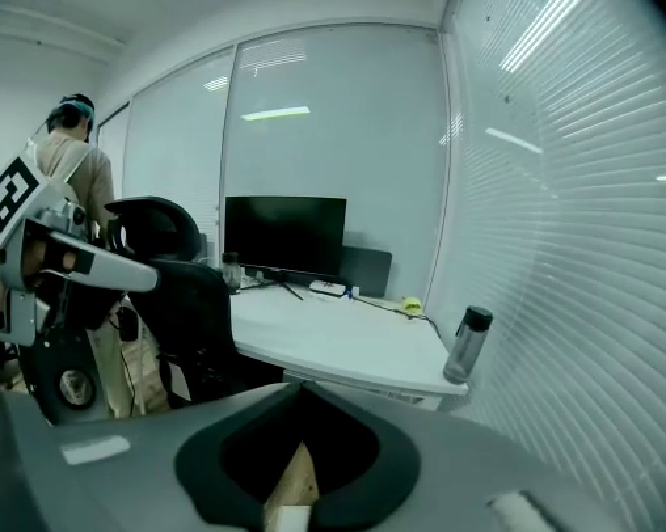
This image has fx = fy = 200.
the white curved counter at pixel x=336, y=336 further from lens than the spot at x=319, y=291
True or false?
False.
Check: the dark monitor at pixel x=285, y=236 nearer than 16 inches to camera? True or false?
False.
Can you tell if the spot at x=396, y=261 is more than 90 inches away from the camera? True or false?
False.
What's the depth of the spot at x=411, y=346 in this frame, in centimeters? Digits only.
57.5
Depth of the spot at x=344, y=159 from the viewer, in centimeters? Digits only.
93.8
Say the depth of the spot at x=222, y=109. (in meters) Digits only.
0.973
